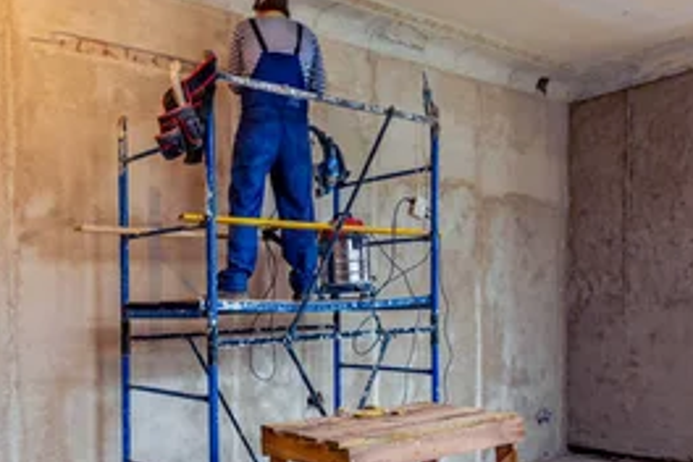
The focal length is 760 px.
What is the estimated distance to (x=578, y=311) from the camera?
20.1 feet

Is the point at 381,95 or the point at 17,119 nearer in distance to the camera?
the point at 17,119

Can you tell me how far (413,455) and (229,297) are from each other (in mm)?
1160

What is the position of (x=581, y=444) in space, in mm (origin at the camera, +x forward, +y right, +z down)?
(5971, 1841, 1702)

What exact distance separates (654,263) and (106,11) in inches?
162

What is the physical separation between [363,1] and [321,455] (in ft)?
9.87

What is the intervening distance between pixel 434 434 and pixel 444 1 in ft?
9.70

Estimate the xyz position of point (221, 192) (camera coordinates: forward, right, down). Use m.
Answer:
(4.04, -0.67, -0.19)

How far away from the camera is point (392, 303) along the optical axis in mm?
3630

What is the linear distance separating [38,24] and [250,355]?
188 cm

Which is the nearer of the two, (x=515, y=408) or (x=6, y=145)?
(x=6, y=145)

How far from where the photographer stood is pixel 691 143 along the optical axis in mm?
5625

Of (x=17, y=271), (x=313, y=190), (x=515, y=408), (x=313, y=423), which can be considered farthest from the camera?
(x=515, y=408)

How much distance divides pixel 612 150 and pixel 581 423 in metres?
2.10

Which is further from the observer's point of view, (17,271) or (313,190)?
(313,190)

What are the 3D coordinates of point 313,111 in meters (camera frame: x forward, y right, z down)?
(4.49, -0.20, -0.66)

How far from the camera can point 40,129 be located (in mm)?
3307

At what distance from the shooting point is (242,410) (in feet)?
12.9

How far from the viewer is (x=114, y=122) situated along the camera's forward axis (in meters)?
3.57

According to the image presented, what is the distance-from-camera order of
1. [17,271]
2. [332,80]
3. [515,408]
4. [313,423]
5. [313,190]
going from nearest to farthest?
[313,423] → [17,271] → [313,190] → [332,80] → [515,408]

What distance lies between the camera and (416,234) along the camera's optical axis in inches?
146

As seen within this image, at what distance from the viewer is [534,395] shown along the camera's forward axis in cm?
580

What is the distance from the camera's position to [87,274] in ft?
11.1
